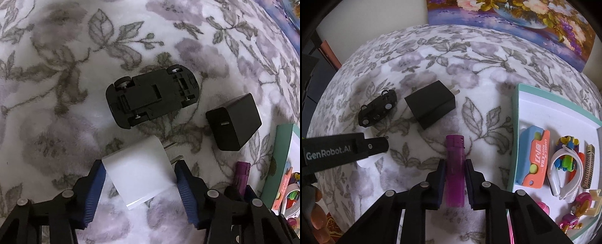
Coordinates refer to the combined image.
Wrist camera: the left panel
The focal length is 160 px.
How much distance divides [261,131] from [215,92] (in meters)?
0.089

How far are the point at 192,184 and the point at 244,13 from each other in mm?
287

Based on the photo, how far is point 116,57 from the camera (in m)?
0.130

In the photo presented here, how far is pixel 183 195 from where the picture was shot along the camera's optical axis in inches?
3.79

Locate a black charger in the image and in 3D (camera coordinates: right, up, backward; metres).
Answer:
(233,123), at (0.070, -0.001, -0.120)

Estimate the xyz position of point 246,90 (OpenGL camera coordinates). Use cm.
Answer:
(12.0, 3.9, -16.7)

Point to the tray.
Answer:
(276, 172)

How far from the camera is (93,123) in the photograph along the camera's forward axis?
12.0cm

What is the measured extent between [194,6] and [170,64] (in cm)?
9.9

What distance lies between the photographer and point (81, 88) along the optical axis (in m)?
0.120

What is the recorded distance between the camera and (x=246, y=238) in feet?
0.168

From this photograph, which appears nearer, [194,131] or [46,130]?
[46,130]

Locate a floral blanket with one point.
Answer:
(41, 53)

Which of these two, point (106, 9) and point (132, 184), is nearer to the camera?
point (132, 184)

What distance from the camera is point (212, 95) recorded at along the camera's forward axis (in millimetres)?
152

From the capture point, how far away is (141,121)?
0.107 metres

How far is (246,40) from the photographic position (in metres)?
0.180

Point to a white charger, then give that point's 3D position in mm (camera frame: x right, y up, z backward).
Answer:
(139, 172), at (-7, -34, -103)

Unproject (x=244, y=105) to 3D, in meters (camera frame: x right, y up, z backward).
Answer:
(0.090, 0.015, -0.131)

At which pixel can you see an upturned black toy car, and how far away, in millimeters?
(152,98), 108 millimeters

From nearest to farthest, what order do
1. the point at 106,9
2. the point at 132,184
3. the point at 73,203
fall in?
the point at 73,203 < the point at 132,184 < the point at 106,9

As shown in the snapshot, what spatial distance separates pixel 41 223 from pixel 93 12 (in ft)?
0.599
